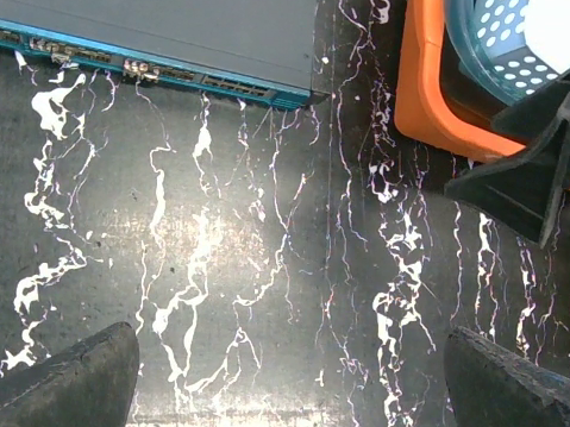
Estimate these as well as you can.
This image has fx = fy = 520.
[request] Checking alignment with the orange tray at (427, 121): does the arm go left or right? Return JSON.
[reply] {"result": "right"}
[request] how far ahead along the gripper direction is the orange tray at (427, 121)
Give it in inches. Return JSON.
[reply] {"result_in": 12.0}
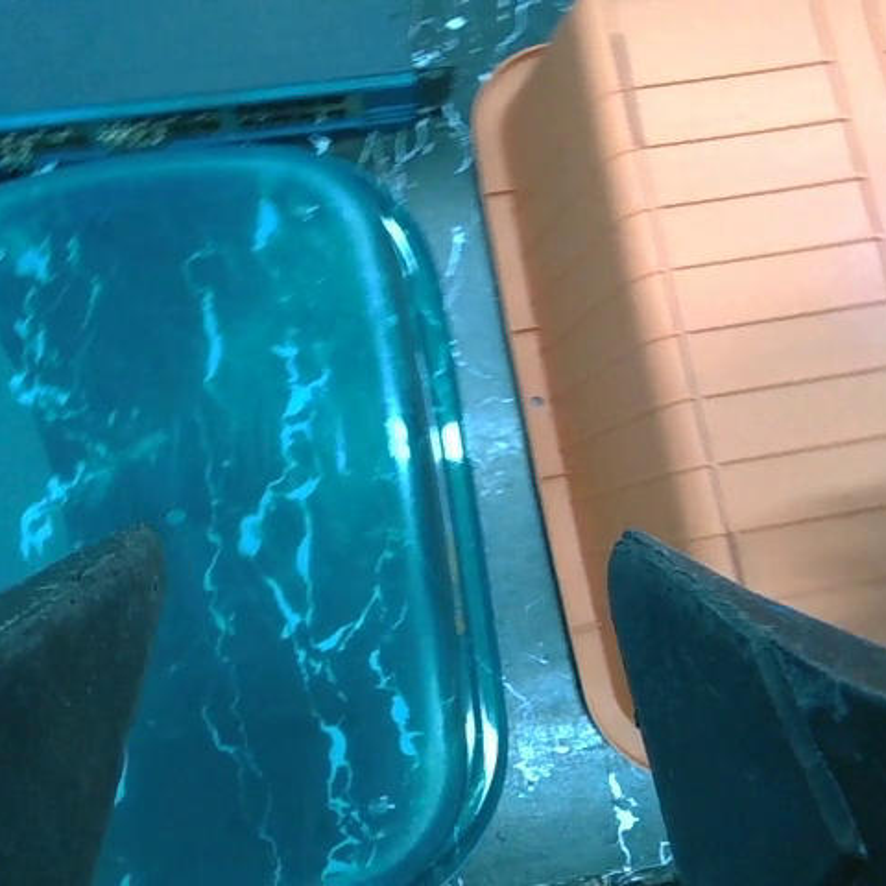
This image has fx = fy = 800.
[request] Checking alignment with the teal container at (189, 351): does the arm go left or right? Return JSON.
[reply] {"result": "left"}
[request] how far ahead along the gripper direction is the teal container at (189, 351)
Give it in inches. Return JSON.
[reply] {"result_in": 8.6}
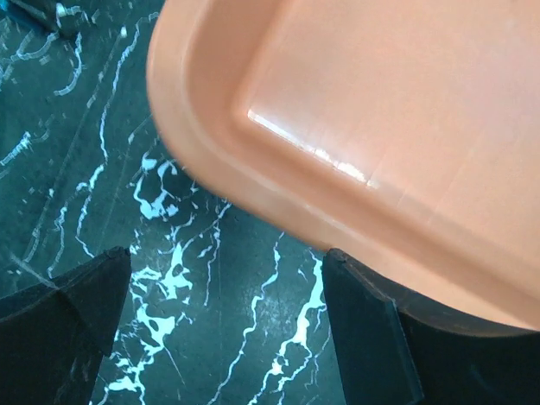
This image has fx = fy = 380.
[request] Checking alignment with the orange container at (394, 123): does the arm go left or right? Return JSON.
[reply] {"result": "right"}
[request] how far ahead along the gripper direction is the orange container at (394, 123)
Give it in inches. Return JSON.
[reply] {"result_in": 4.8}
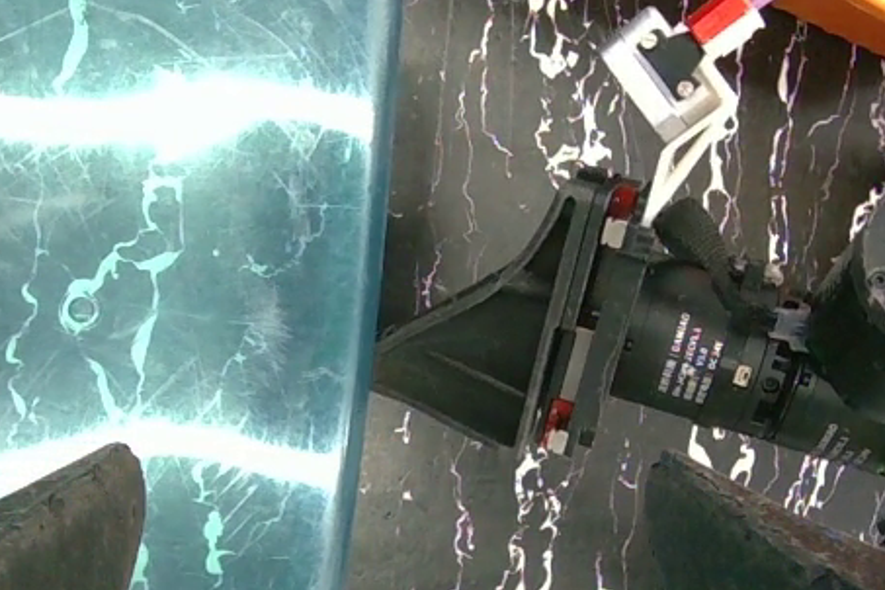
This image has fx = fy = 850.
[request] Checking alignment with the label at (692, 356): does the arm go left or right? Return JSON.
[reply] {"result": "right"}
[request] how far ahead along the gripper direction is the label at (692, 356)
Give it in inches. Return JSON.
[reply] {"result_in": 4.0}
